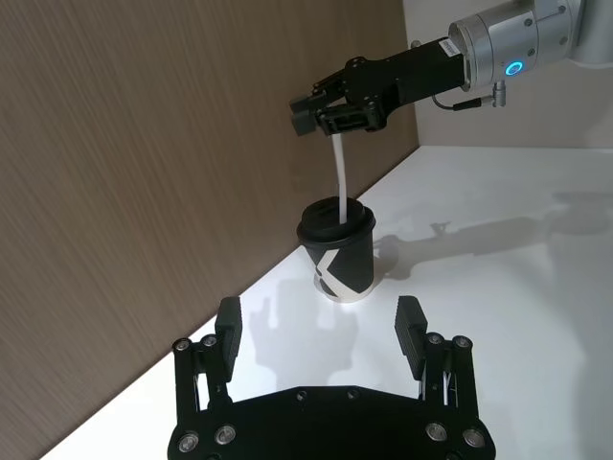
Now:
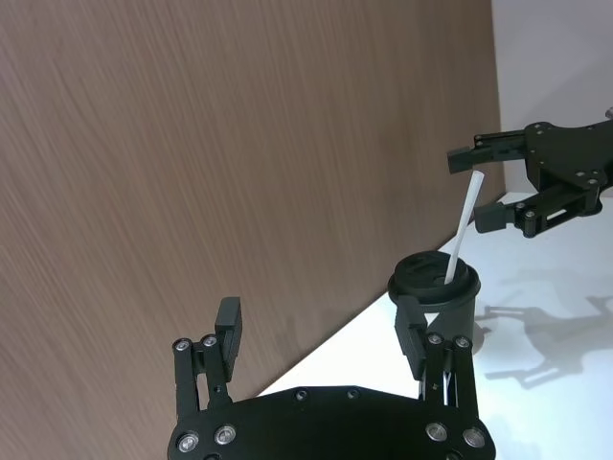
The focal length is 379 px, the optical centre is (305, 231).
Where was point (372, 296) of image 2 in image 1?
[291, 247]
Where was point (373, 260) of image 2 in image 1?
[291, 210]
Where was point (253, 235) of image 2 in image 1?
[166, 187]
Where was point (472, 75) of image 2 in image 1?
[382, 32]
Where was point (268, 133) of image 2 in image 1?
[174, 86]
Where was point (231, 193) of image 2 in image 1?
[139, 146]
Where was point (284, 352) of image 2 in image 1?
[208, 298]
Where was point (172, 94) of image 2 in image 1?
[65, 43]
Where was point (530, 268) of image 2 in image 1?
[430, 211]
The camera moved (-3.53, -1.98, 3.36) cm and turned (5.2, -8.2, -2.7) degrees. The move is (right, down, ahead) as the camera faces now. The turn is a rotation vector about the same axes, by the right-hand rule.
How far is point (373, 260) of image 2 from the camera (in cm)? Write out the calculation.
Same point in image 1: (291, 210)
Lens distortion: small
Without the rotation = (291, 210) rotated by (-5.2, 8.2, 2.7) degrees = (346, 245)
Parallax in x = 346 − 373 = -27 px
Pixels from centre = 346 − 305 = 41 px
Depth = (focal length × move right − pixels from centre × move ahead) / parallax = (379 × (-3.53) − 41 × 3.36) / (-27) = (-1337.87 − 137.76) / (-27) = -1475.63 / (-27) = 54.7 cm
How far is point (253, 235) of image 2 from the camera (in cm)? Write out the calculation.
Same point in image 1: (166, 187)
Lens distortion: small
Without the rotation = (166, 187) rotated by (-5.2, 8.2, 2.7) degrees = (227, 218)
Parallax in x = 227 − 253 = -26 px
Pixels from centre = 227 − 305 = -78 px
Depth = (focal length × move right − pixels from centre × move ahead) / parallax = (379 × (-3.53) − (-78) × 3.36) / (-26) = (-1337.87 − (-262.08)) / (-26) = -1075.79 / (-26) = 41.4 cm
